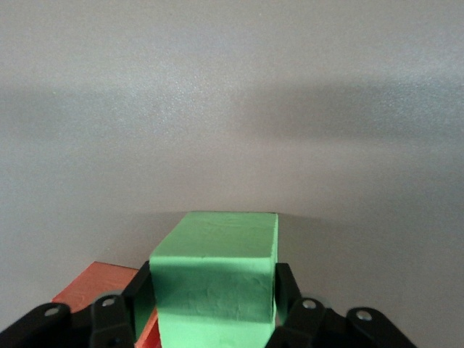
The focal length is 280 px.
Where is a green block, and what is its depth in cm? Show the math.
Pixel: (212, 268)
Opposite edges: (153, 279), (273, 279)
Size in the image = 273 - 153 = 120 px
Real size ≈ 5.8 cm
Depth = focal length · real size / size in the image = 280 · 5.8 / 120 = 13.5 cm
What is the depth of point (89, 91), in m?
0.180
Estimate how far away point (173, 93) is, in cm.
17.3
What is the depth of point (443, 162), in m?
0.163
